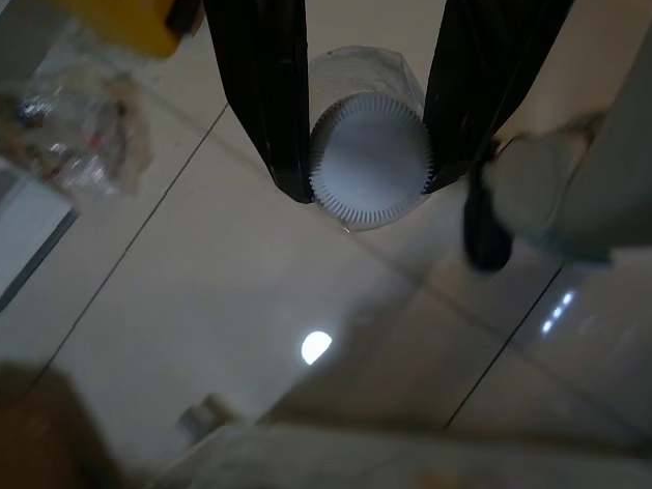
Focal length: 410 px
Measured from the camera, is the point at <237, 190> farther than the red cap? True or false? Red cap not visible
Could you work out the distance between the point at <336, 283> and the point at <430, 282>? Around 14.8 cm
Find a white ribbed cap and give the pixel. <368, 166>
